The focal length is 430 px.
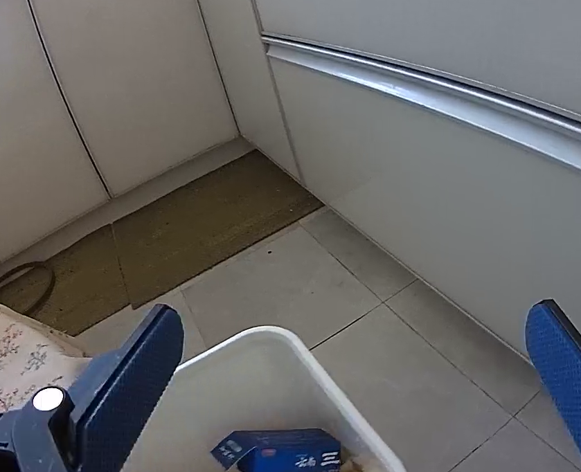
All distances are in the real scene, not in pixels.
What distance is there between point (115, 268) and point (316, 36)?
29.15 inches

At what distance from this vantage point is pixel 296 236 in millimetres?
901

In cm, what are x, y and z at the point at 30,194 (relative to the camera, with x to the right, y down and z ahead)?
(-68.8, -8.8, 97.0)

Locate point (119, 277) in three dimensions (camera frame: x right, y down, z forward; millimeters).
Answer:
(-406, 105, 951)

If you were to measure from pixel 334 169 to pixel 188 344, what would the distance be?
406 millimetres

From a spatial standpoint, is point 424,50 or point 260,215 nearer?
point 424,50

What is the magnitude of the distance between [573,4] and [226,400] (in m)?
0.44

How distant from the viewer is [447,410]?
1.708 ft

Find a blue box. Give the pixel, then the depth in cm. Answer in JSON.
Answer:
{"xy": [287, 452], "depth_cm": 39.8}

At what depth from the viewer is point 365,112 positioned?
50.3 centimetres

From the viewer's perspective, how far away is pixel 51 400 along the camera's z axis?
7.2cm

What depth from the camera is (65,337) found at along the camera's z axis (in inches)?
26.22

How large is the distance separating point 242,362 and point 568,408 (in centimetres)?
34.0

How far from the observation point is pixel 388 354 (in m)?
0.62

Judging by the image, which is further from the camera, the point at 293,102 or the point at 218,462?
the point at 293,102

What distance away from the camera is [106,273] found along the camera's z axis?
97.7 centimetres

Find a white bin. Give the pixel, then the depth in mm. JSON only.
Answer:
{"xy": [294, 359], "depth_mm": 369}

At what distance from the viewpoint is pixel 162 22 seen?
925mm

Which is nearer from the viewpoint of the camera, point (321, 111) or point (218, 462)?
point (218, 462)
